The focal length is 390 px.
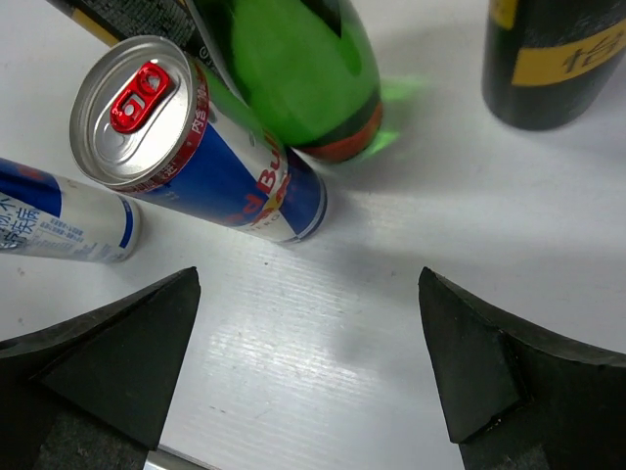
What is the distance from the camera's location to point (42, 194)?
0.215 meters

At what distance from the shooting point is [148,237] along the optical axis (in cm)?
28.2

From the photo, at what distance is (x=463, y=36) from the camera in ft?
0.745

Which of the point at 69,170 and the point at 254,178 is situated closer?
the point at 254,178

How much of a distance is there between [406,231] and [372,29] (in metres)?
0.135

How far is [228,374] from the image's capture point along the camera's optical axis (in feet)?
0.795

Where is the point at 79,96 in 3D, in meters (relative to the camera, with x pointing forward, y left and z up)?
(0.131, 0.083, 0.047)

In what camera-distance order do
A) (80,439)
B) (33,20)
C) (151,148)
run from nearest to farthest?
(80,439), (151,148), (33,20)

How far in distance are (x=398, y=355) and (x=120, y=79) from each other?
181 millimetres

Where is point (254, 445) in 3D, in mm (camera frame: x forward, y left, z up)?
(229, 40, -127)

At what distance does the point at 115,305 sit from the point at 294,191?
0.104 m

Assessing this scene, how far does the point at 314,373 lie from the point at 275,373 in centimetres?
2.5

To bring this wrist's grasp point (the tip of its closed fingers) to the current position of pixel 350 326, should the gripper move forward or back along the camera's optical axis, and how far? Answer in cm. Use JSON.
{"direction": "forward", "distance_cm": 7.2}

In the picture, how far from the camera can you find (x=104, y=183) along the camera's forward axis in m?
0.121

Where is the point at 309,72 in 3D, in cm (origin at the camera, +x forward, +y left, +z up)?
(16.3, 0.5, 6.8)

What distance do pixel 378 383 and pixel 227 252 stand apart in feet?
0.412

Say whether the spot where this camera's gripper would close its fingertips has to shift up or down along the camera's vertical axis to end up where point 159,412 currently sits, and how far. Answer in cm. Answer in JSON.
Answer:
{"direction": "down", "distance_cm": 3.6}

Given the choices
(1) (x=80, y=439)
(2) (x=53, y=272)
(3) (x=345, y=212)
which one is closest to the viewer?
(1) (x=80, y=439)

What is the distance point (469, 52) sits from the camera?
22.4cm

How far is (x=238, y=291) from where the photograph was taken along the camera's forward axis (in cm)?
25.0

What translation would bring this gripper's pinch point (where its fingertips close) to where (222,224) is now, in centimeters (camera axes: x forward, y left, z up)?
(2.5, 3.9, 2.2)

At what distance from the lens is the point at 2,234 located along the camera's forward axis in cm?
20.0

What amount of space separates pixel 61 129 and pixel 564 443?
1.326ft

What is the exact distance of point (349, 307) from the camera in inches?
8.78

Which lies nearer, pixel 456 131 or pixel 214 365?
pixel 456 131

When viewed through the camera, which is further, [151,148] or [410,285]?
[410,285]

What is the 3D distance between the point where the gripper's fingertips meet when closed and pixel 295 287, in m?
0.089
